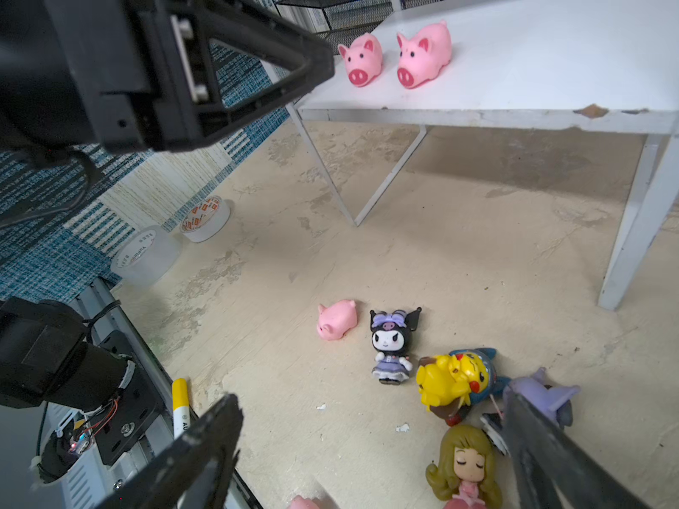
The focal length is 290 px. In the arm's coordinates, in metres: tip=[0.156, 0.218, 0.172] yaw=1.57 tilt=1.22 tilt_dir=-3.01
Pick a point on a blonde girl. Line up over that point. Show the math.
Blonde girl: pixel (464, 467)
Where the gripper would land: (439, 468)
Offset right in the image ≈ 0.016 m
Offset up in the image ≈ -0.001 m
Image right, in the arm's axes = (cos(yaw), sin(yaw)) = (cos(1.57), sin(1.57)) = (0.001, 1.000)
Image up, in the arm's axes = (-sin(yaw), cos(yaw)) = (-1.000, 0.001)
Move = offset right × image right + offset up × image up = 0.016 × (0.001, 1.000) + (-0.001) × (-1.000, 0.001) = (0.001, 0.016) m
Target = tip + move = (0.156, 0.218) + (0.001, 0.016) = (0.157, 0.234) m
Distance to move = √(0.001² + 0.016²) = 0.016 m
Lined up already (within 0.02 m)? 0.016 < 0.02, so yes
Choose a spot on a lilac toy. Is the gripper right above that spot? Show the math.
Lilac toy: pixel (543, 390)
Where the gripper would land: (439, 468)
Offset right in the image ≈ 0.076 m
Offset up in the image ≈ 0.036 m
Image right, in the arm's axes = (cos(yaw), sin(yaw)) = (cos(1.57), sin(1.57)) = (0.001, 1.000)
Image up, in the arm's axes = (-sin(yaw), cos(yaw)) = (-1.000, 0.001)
Move = offset right × image right + offset up × image up = 0.076 × (0.001, 1.000) + 0.036 × (-1.000, 0.001) = (-0.036, 0.076) m
Target = tip + move = (0.156, 0.218) + (-0.036, 0.076) = (0.120, 0.294) m
Distance to move = √((-0.036)² + 0.076²) = 0.084 m
Lined up (within 0.02 m)? 0.084 ≥ 0.02, so no
